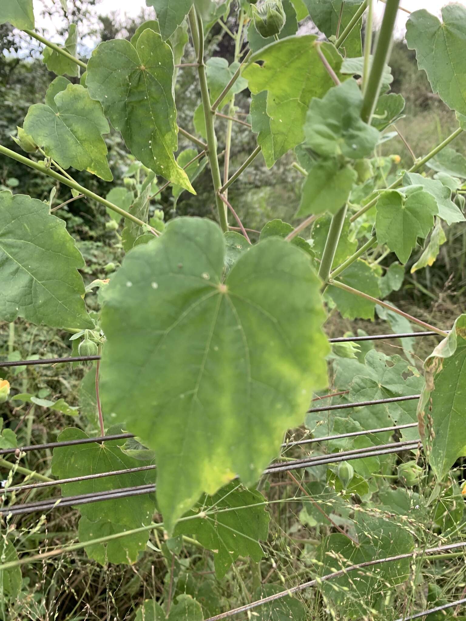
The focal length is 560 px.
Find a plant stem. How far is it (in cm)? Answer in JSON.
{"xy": [207, 116], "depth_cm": 41.8}
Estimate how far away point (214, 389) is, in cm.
25.5
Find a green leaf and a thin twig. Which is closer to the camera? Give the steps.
Green leaf: at (203, 344), depth ≈ 25.9 cm
Thin twig: at (235, 216), depth ≈ 43.0 cm
Compare the depths: 25.9 < 43.0
Closer to the camera: green leaf
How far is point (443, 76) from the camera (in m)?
0.344
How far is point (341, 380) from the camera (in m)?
0.574
